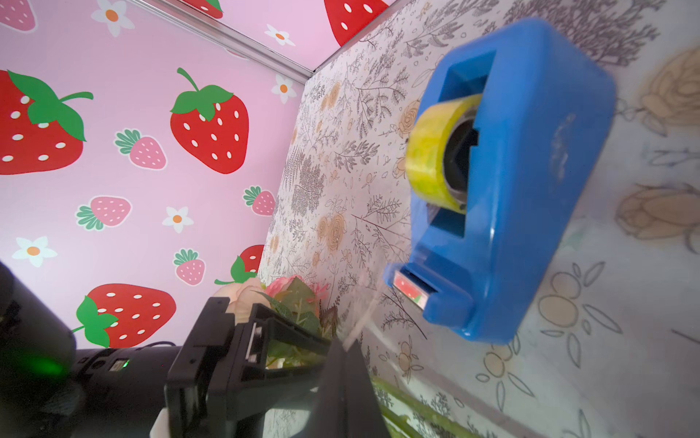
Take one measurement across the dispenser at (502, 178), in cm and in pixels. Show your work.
Real span ≈ 7.0 cm
Edge pixels: (410, 136), (572, 211)
Span in the image = sqrt((572 - 410)^2 + (211 - 136)^2) = 179 px
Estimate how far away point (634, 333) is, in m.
0.08
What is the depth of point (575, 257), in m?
0.10
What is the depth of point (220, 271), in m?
0.67
